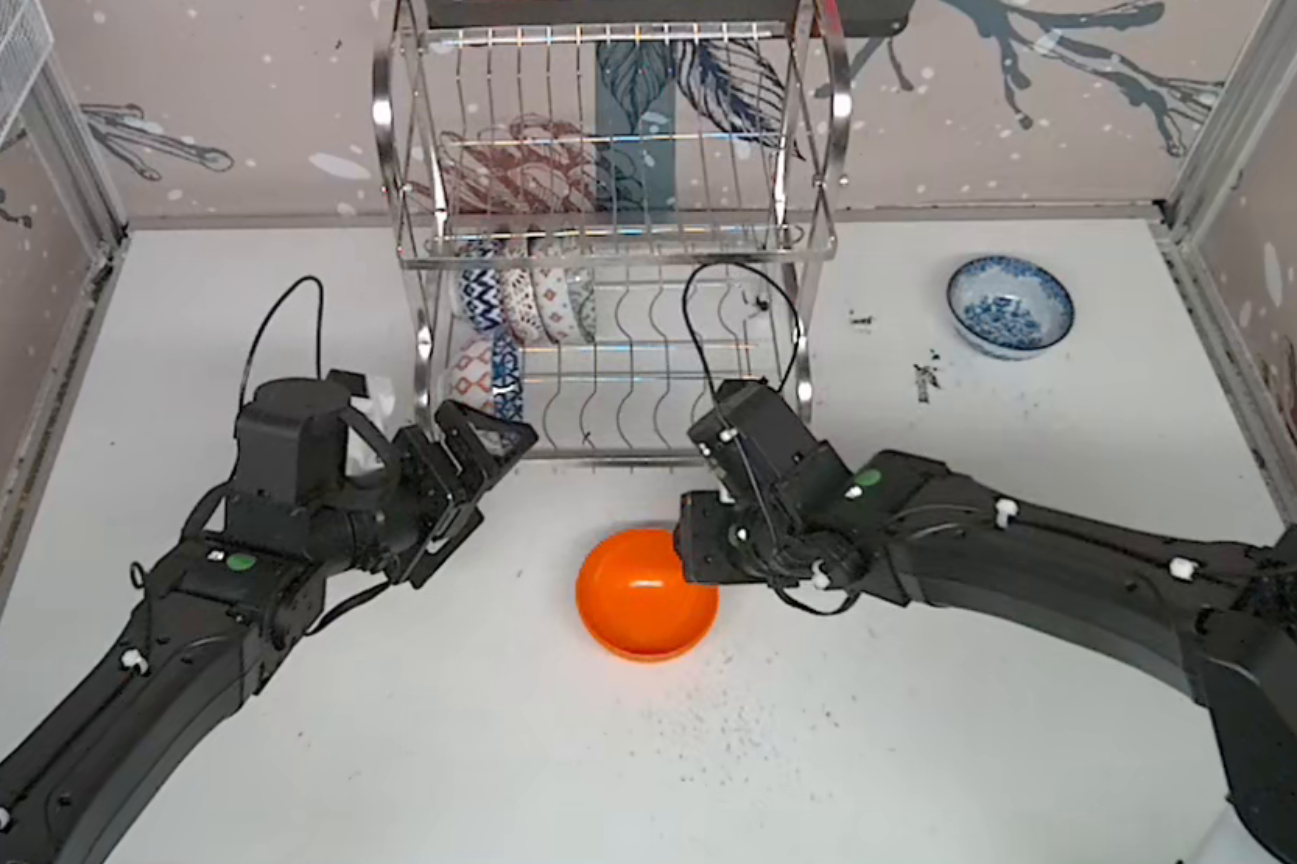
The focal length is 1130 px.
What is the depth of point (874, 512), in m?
0.636
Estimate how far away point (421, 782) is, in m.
0.856
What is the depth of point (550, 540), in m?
0.976
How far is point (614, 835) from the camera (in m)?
0.837
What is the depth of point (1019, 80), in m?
1.178
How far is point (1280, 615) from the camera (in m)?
0.515
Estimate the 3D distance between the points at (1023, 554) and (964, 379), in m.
0.560
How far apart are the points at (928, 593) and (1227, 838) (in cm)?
17.3
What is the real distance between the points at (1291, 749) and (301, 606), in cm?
47.5
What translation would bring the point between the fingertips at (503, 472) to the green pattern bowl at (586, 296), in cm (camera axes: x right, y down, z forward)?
6.0, -13.4, 27.7
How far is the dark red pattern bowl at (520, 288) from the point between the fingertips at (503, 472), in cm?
21.9
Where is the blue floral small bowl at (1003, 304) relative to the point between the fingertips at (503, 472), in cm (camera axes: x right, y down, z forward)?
48.2, -12.7, 31.0
